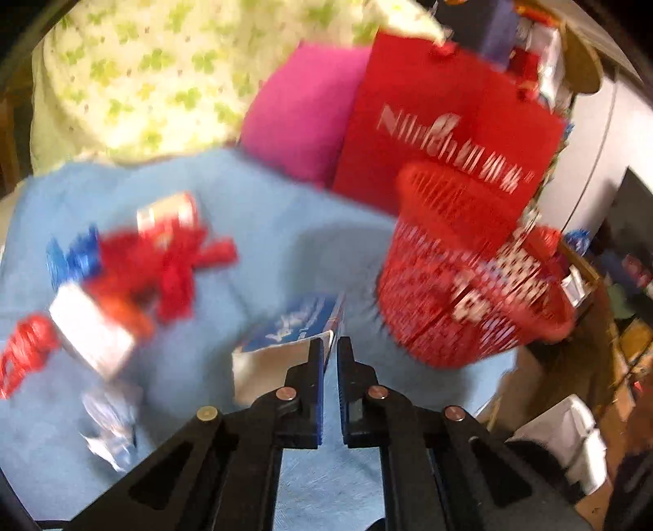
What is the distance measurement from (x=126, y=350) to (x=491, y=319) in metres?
0.273

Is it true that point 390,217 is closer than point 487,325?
No

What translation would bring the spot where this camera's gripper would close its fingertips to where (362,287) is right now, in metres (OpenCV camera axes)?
(0.043, -0.026, 0.165)

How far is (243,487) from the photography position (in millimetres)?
39

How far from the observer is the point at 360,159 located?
14.87 inches

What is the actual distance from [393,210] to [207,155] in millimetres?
497

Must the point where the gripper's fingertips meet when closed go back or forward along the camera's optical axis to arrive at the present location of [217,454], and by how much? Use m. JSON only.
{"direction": "back", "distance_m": 0.077}

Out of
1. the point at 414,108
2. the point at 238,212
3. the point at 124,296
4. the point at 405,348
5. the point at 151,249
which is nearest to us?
the point at 124,296

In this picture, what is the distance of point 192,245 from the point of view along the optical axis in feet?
0.789

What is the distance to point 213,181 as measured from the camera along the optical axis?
0.428 m

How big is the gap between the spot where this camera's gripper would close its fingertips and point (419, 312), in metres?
0.104

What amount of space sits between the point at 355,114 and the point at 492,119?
210 millimetres

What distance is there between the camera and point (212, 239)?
30.1cm

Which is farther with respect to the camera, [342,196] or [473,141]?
[342,196]

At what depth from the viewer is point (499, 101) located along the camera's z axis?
0.690ft

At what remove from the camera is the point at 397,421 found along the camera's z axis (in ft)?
0.199

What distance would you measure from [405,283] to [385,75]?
1.002ft

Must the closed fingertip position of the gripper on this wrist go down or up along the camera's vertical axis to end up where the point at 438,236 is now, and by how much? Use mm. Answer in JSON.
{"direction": "up", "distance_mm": 63}

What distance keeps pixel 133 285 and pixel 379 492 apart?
10.63 inches

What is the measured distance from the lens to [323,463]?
160 millimetres

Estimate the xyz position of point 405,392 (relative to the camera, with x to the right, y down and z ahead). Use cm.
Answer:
(7.7, 10.9, 21.8)

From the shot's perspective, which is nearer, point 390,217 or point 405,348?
point 405,348

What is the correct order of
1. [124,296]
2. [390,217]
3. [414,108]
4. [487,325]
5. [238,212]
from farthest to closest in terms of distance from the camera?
[390,217] > [238,212] > [414,108] > [124,296] > [487,325]

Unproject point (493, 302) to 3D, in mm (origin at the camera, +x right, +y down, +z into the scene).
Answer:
(97, 13, 121)

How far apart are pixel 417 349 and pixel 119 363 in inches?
10.68

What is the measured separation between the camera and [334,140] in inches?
16.15

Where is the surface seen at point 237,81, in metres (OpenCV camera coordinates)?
(-0.316, -0.709, 0.643)
